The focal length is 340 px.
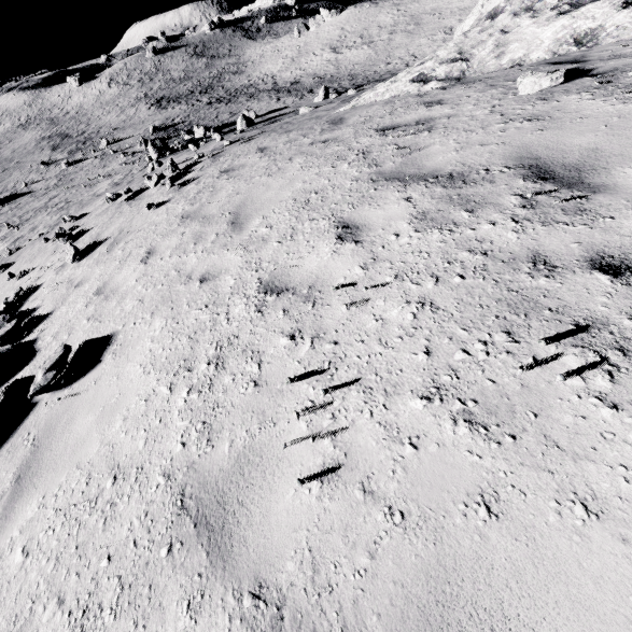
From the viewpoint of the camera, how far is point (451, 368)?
223 centimetres

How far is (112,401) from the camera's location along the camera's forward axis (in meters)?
3.66

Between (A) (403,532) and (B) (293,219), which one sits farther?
(B) (293,219)

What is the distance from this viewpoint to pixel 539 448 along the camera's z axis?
1.75 meters

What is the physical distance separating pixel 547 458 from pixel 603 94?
4.59 metres

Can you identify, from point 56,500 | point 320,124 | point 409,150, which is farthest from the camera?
point 320,124

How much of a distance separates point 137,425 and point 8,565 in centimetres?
135

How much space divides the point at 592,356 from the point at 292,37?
9671 cm

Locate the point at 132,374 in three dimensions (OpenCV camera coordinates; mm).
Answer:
(-2072, 652, 3834)

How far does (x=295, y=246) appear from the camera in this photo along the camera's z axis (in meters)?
4.14

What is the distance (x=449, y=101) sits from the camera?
5948 mm

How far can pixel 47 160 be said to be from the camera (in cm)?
4849

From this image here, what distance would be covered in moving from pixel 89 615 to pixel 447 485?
2359mm

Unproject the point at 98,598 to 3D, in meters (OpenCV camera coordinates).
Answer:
(-1.41, 1.82, 2.22)

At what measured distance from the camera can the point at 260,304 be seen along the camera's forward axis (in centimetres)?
365

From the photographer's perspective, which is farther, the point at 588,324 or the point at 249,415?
the point at 249,415

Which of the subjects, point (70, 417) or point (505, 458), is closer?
point (505, 458)

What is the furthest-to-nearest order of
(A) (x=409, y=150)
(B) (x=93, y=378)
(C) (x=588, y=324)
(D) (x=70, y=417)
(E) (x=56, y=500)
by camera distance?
1. (A) (x=409, y=150)
2. (B) (x=93, y=378)
3. (D) (x=70, y=417)
4. (E) (x=56, y=500)
5. (C) (x=588, y=324)

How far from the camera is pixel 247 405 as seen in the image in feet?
9.08

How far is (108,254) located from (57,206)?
2024 cm

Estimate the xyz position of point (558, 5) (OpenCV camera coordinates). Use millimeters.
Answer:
(4647, -5974, 6651)

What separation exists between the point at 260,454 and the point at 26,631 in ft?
6.30

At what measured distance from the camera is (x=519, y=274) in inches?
101
